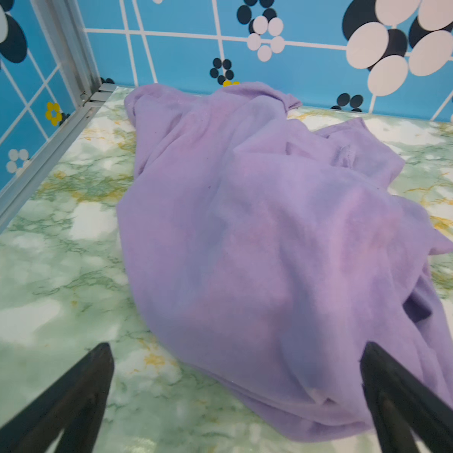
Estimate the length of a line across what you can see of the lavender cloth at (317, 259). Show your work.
Real size ≈ 21.8 cm
Endpoints: (126, 266), (427, 256)
Size in pixels = √((427 - 126)² + (266 - 256)²) = 301 px
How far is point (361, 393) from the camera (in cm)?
12.3
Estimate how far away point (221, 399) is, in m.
0.162
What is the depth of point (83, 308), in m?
0.190
